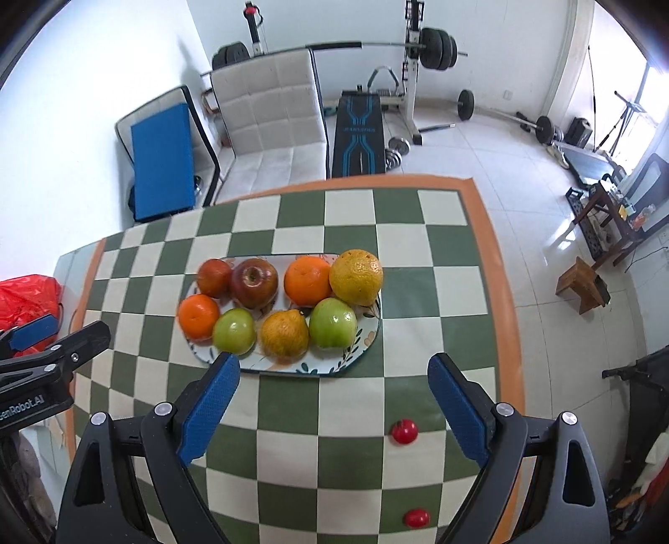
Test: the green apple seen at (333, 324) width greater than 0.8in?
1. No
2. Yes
2
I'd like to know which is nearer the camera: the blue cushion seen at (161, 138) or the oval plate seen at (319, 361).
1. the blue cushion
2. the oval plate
2
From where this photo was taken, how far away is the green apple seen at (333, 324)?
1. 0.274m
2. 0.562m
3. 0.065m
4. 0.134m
1
